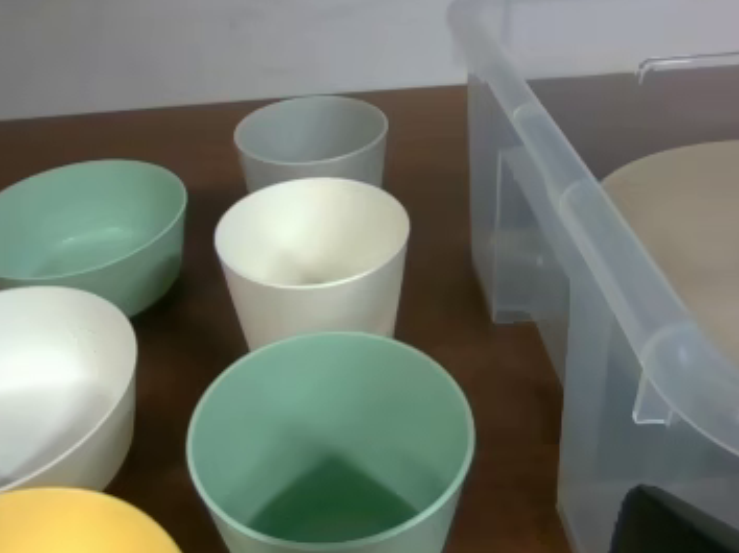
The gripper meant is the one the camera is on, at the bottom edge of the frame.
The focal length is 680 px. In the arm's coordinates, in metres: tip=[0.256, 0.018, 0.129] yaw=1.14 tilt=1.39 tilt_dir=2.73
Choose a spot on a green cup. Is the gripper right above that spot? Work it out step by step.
Green cup: pixel (328, 474)
Where the gripper would land: below the image
Error right in the image ≈ 0.001 m
Error up in the image ≈ 0.100 m
Image right, in the arm's axes = (cos(yaw), sin(yaw)) = (cos(1.14), sin(1.14)) = (0.418, 0.909)
Image up, in the arm's axes = (-sin(yaw), cos(yaw)) = (-0.909, 0.418)
Move = error right × image right + error up × image up = 0.001 × (0.418, 0.909) + 0.100 × (-0.909, 0.418) = (-0.090, 0.043) m
Target = tip + move = (0.256, 0.018) + (-0.090, 0.043) = (0.166, 0.061) m
Length of the move = √((-0.090)² + 0.043²) = 0.100 m
Lined up (within 0.02 m)? 0.100 ≥ 0.02, so no
